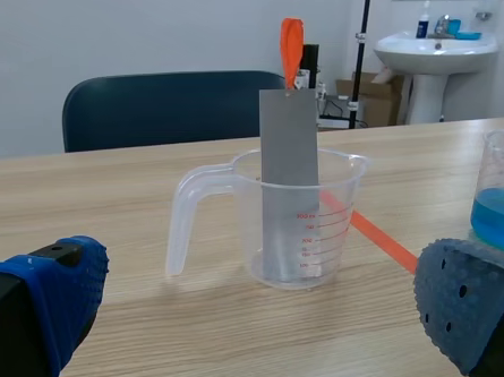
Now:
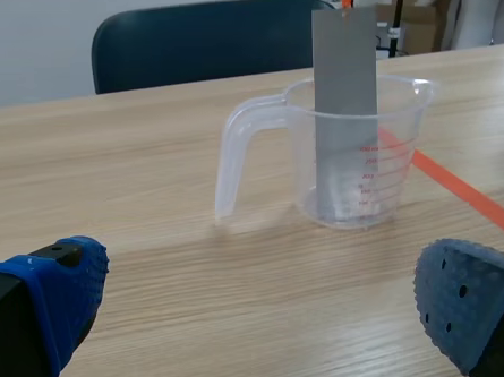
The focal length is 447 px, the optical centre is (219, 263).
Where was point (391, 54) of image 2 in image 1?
[351, 124]
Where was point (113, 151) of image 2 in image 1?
[74, 208]
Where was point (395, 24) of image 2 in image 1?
[354, 98]
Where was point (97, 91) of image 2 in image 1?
[66, 149]
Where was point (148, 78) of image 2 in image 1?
[117, 139]
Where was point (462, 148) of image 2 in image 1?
[403, 215]
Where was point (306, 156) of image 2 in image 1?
[251, 221]
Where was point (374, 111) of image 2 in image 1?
[315, 181]
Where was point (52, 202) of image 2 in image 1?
[8, 256]
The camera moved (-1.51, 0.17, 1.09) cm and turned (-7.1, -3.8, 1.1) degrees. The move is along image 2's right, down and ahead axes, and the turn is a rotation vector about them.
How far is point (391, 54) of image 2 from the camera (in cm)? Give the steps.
Match in image 1: (351, 124)
Lens distortion: small
Corrected for the turn = (351, 124) rotated by (7.1, 3.8, -1.1) degrees = (388, 53)
Disparity in x = 388 - 391 = -3 px, too small to triangulate
Depth ≈ 186.9 cm
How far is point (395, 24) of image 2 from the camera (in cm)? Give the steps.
Match in image 1: (354, 98)
Lens distortion: small
Corrected for the turn = (354, 98) rotated by (7.1, 3.8, -1.1) degrees = (392, 24)
Disparity in x = 392 - 395 = -3 px, too small to triangulate
Depth ≈ 177.5 cm
